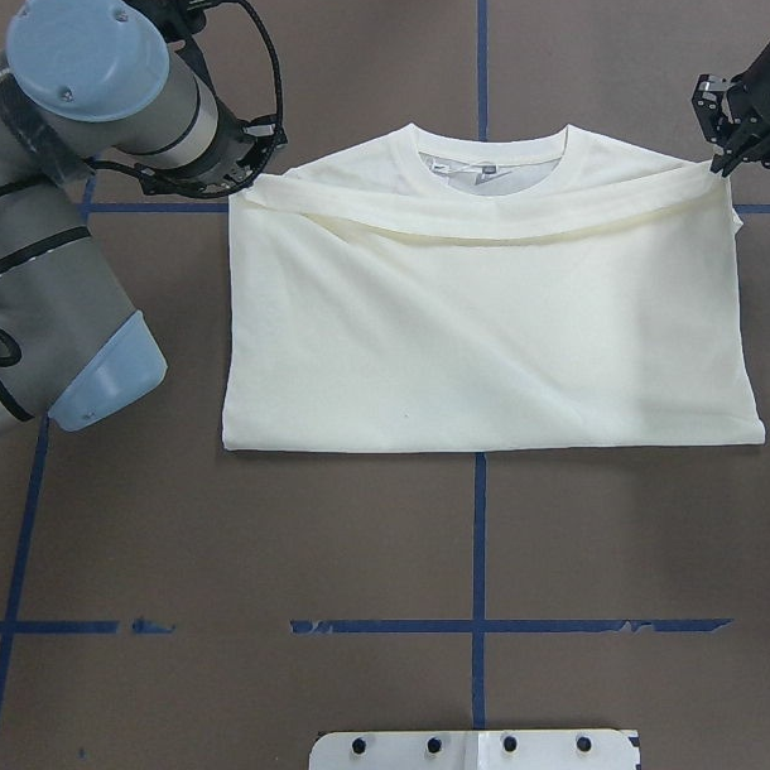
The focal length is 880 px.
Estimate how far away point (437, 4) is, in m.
0.986
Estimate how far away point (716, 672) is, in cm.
74.7
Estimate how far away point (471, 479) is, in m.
0.800
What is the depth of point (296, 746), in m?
0.718
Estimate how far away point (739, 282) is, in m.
0.839
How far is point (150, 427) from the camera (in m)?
0.818
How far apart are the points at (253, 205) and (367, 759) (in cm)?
49.1
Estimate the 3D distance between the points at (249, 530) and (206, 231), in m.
0.303
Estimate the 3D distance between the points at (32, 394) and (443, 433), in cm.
35.7
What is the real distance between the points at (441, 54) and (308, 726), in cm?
67.7
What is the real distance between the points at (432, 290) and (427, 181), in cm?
12.5
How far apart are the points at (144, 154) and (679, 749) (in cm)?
61.7
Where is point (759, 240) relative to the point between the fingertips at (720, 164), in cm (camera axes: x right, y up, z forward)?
5.7, -6.4, 7.1
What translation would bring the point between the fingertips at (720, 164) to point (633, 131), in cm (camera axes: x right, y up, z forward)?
-6.4, 5.4, 11.4
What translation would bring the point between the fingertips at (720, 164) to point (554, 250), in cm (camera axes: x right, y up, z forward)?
-15.1, -7.6, 5.0
